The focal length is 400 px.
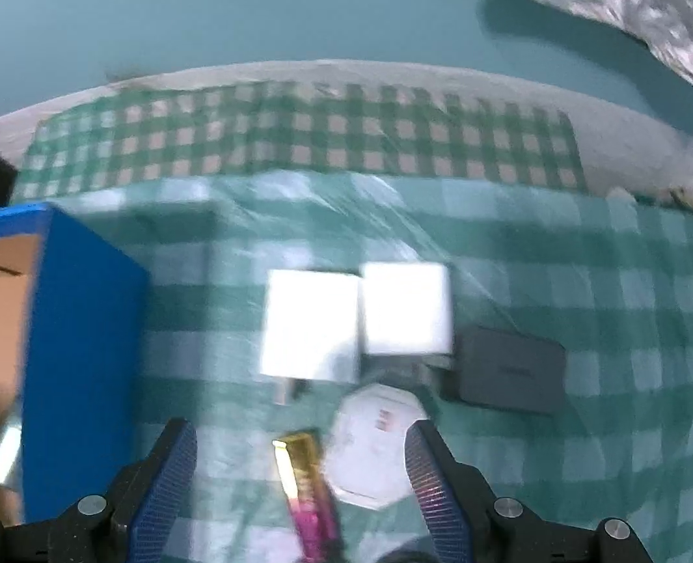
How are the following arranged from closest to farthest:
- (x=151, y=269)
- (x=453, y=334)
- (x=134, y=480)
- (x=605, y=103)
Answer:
(x=134, y=480)
(x=453, y=334)
(x=151, y=269)
(x=605, y=103)

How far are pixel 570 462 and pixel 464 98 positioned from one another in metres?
0.65

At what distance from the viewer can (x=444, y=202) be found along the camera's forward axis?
0.26 meters

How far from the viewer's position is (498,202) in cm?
26.1

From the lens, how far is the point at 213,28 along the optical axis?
0.55 m

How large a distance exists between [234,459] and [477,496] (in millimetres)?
175

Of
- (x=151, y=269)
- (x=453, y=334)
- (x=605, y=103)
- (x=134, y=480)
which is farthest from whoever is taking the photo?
(x=605, y=103)

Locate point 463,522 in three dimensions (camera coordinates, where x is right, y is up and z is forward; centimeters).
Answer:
(2.6, -4.9, 7.0)

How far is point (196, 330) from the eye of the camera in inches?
9.18

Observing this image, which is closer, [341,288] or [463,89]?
[341,288]

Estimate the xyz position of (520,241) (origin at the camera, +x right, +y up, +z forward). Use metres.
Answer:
(0.119, 0.029, 0.254)

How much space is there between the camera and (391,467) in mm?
196

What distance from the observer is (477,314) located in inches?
9.47

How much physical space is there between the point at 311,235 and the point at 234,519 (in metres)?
0.18

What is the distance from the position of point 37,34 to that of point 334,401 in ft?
2.59

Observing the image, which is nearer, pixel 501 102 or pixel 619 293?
pixel 619 293

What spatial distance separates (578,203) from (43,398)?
1.138ft

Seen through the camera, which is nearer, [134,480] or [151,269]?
[134,480]

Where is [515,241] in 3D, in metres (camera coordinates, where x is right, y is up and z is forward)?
(0.114, 0.029, 0.254)

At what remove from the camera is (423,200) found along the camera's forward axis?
0.26 metres

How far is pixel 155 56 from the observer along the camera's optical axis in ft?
1.96

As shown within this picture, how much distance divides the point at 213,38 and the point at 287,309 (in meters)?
0.60

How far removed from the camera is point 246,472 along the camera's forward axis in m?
0.21
